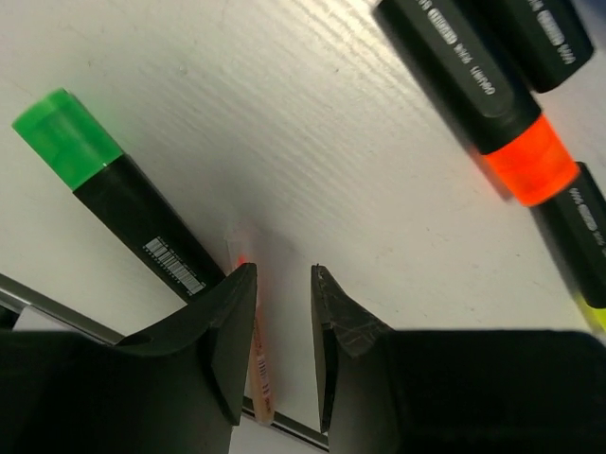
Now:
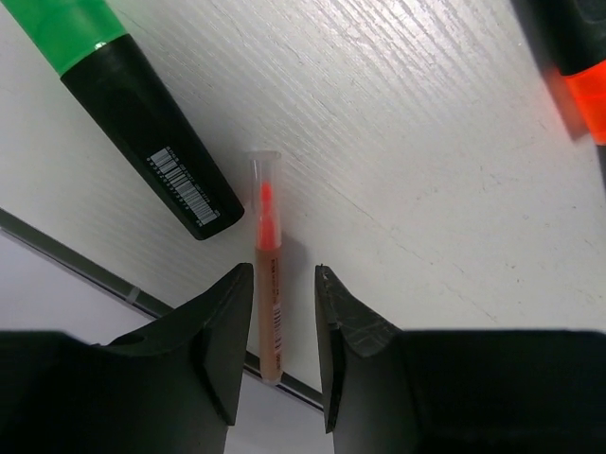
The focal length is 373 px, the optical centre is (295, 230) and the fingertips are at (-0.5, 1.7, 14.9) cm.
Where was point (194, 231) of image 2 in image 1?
[186, 298]
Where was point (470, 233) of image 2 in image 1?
[427, 283]
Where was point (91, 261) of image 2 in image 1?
[103, 325]
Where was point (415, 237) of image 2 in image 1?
[378, 290]
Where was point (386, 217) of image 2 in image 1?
[350, 274]
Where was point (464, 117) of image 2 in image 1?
[405, 190]
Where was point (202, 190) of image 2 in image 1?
[189, 267]
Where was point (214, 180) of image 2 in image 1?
[200, 258]
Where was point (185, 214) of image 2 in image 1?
[177, 286]
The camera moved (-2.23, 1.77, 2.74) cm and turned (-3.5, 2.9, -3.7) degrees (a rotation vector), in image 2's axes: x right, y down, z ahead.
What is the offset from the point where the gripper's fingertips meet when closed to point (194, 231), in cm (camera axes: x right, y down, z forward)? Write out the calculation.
In image 1: (186, 298)
Lens distortion: small
With the camera's turn undone = (186, 298) rotated by (3.5, -2.9, 3.7) degrees = (163, 268)
Parallax in y = 268 - 231 = 37 px
Pixels from centre = 268 - 230 = 38 px
Depth = (focal length * move down - pixels from centre * move ahead) / parallax = (373 * 1.77 - 38 * 2.74) / 37 = (660.21 - 104.12) / 37 = 556.09 / 37 = 15.0 cm
Right of the camera = (x - centre x) * depth / focal length = (194 - 295) * 15.0 / 373 = -4.1 cm
Down from the camera = (y - centre y) * depth / focal length = (231 - 230) * 15.0 / 373 = 0.0 cm
From the fingertips = (right, down, depth) - fingertips = (-4.1, 0.0, 15.0) - (-0.5, 1.7, 14.9) = (-3.6, -1.7, 0.1) cm
If I closed now, would that point be between the fingertips? maybe
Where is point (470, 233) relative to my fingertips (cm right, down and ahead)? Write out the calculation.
In image 1: (427, 283)
Lens distortion: small
With the camera's turn undone = (427, 283) rotated by (3.5, -2.9, 3.7) degrees = (402, 267)
Parallax in x = 402 - 470 = -68 px
Pixels from centre = 402 - 295 = 107 px
Depth = (focal length * move right - pixels from centre * move ahead) / parallax = (373 * (-2.23) - 107 * 2.74) / (-68) = (-831.79 - 293.18) / (-68) = -1124.97 / (-68) = 16.5 cm
Right of the camera = (x - centre x) * depth / focal length = (470 - 295) * 16.5 / 373 = 7.7 cm
Down from the camera = (y - centre y) * depth / focal length = (233 - 230) * 16.5 / 373 = 0.1 cm
From the fingertips = (right, down, depth) - fingertips = (7.7, 0.1, 16.5) - (-0.5, 1.7, 14.9) = (8.2, -1.6, 1.6) cm
If I closed now, would that point be between the fingertips? no
